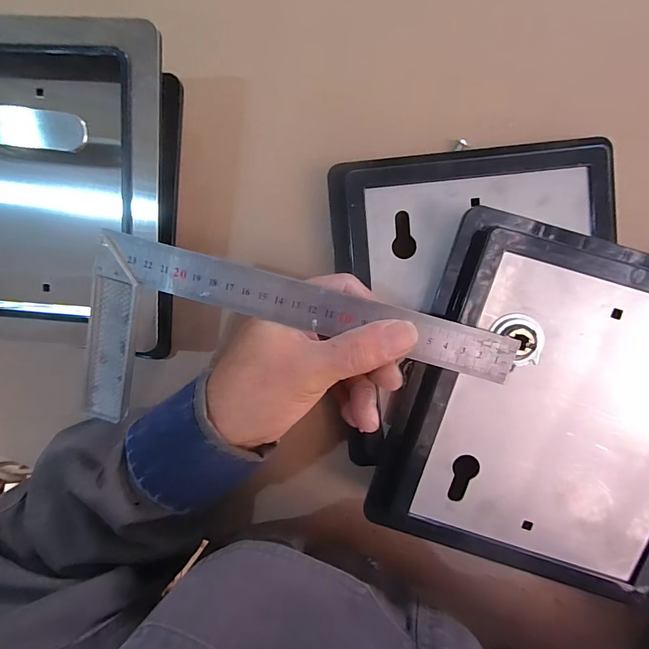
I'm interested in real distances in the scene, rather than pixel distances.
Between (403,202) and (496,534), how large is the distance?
22.5 centimetres

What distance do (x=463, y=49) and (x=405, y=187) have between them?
52.8 centimetres

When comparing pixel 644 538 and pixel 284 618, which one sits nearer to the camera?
pixel 284 618

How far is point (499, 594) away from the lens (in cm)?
29.3

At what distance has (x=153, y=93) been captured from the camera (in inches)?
9.89

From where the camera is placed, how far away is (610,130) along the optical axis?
510mm

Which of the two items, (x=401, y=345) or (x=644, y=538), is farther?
(x=644, y=538)

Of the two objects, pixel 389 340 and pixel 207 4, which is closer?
pixel 389 340

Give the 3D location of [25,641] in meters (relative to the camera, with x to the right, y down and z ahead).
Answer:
(-0.149, 0.159, 0.189)

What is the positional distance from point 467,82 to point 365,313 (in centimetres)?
60.4

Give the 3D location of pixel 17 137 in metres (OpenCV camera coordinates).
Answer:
(-0.228, -0.139, 0.282)

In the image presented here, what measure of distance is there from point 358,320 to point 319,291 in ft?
0.092

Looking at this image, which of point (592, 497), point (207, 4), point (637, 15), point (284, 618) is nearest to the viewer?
point (284, 618)

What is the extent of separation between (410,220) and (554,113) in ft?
1.608

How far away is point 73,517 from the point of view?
0.240 metres

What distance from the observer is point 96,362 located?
23.9 centimetres

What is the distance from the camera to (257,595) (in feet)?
0.632

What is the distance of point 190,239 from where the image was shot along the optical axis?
304mm

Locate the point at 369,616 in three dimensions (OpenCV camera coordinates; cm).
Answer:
(2.7, 17.6, 22.8)

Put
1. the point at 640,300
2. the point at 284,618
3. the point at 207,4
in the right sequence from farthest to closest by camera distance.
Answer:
1. the point at 207,4
2. the point at 640,300
3. the point at 284,618

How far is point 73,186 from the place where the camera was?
0.359 meters

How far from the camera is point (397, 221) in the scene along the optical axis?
0.256 metres
